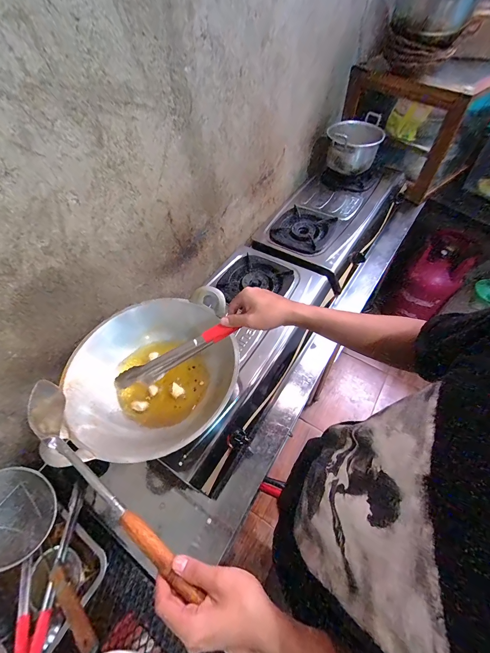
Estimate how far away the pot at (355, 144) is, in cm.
113.5
